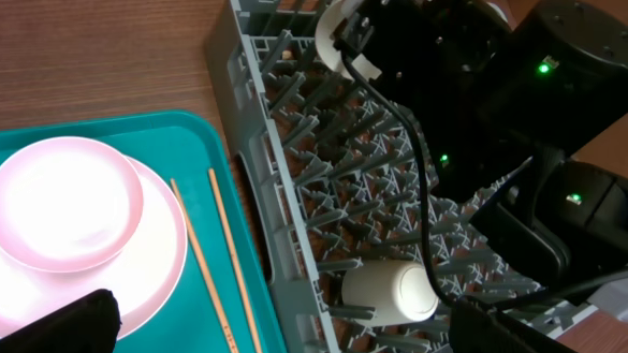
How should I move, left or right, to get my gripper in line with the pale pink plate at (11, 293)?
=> Left, as far as I can tell.
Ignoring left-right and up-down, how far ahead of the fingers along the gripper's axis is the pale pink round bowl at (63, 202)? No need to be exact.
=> 9 in ahead.
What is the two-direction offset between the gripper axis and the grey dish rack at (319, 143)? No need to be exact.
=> The sideways and vertical offset from the gripper's axis to the grey dish rack at (319, 143) is 2 in right and 3 in down.
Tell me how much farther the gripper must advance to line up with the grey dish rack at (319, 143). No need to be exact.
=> About 15 in, forward only.
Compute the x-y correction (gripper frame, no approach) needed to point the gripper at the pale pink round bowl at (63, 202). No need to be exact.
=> It's 8 in left and 4 in down in the gripper's frame.
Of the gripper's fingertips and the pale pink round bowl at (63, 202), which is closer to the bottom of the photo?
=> The gripper's fingertips are closer to the bottom edge than the pale pink round bowl at (63, 202).
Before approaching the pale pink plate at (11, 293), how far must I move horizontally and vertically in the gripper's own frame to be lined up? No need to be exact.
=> Aligning the claw with the pale pink plate at (11, 293) in the tool frame takes 9 in left and 6 in down.
